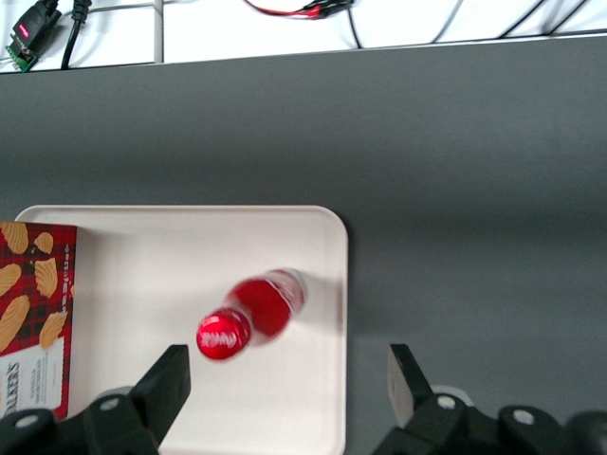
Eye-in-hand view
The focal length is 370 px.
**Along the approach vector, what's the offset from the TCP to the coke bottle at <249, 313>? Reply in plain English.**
The coke bottle at <249, 313> is 0.075 m ahead.

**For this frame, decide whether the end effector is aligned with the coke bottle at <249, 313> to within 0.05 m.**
Yep.

